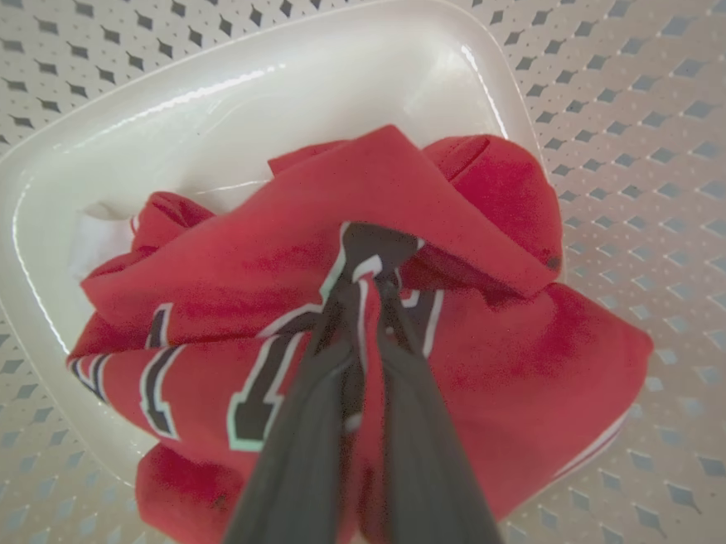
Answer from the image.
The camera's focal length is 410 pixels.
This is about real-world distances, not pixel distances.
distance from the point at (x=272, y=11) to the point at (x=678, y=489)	22 centimeters
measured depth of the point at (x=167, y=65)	17 centimeters
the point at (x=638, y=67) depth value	14 centimeters
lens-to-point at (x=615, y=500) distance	13 centimeters
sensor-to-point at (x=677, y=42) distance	12 centimeters
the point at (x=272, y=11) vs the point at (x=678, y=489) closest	The point at (x=678, y=489)
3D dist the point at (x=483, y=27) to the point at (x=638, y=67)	7 centimeters
